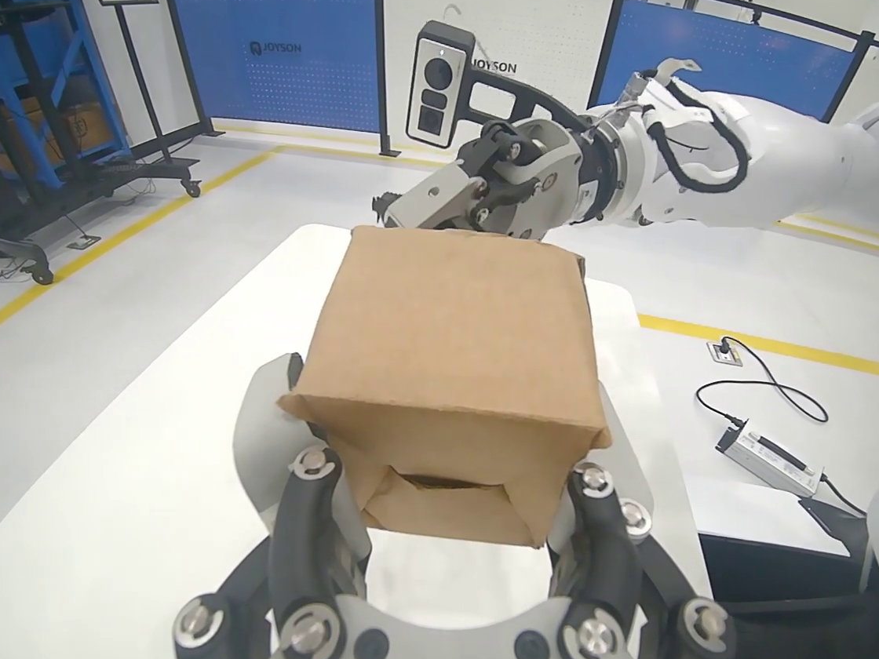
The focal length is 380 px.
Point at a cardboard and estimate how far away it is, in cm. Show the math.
Position in the image: (450, 381)
Edge pixels: (304, 367), (600, 400)
Apparent span = √((600 − 304)² + (400 − 367)²) = 298 px
Actual span ≈ 7.3 cm
Depth = focal length × actual span ÷ apparent span = 380 × 7.3 ÷ 298 = 9.3 cm
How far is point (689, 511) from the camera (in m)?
0.363
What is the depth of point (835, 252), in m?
2.354
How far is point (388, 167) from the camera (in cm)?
268.1
